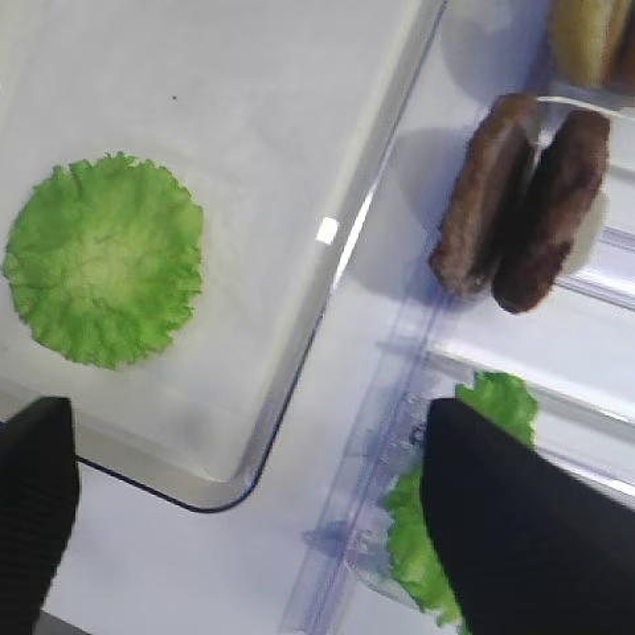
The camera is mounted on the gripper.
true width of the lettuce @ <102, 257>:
112 millimeters.
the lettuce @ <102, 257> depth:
351 millimeters.
